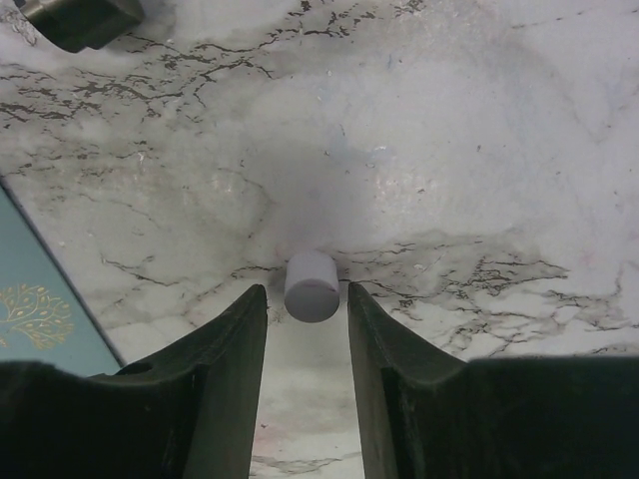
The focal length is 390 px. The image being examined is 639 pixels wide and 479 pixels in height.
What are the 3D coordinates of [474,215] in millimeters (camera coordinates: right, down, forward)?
(57, -10, 147)

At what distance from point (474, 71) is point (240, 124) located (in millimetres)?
78

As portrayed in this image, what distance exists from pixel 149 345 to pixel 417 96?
148 mm

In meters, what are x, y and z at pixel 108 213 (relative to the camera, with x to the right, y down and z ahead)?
(-0.078, -0.011, 0.141)

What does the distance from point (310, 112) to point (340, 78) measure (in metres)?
0.014

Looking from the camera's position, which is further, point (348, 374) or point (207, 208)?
point (348, 374)

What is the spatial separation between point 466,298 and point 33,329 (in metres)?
0.182

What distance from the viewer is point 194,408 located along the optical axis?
0.215 feet

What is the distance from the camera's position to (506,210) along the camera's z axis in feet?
0.480

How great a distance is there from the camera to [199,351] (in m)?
0.084

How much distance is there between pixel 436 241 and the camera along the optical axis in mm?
151

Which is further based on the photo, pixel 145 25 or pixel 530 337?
pixel 530 337

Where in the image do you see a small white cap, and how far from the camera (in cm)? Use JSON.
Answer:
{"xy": [312, 285], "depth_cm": 13.5}

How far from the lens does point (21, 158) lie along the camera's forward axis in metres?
0.131

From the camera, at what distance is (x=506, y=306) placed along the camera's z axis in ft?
0.547

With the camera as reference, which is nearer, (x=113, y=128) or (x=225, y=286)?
(x=113, y=128)

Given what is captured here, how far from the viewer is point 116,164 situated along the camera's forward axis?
13.3 cm

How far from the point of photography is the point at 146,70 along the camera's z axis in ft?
0.395
